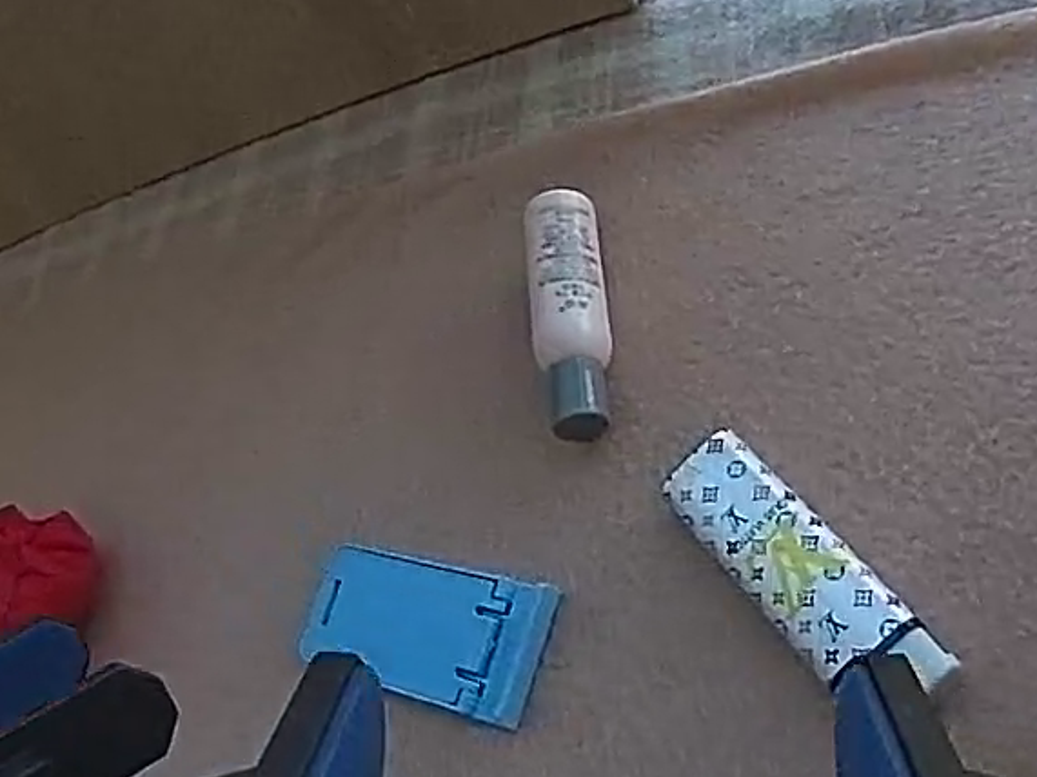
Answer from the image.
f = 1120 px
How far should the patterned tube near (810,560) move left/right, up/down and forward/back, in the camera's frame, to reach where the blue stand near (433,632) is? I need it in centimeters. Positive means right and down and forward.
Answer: [-8.8, +2.6, +4.7]
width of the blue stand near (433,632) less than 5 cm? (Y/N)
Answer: Y.
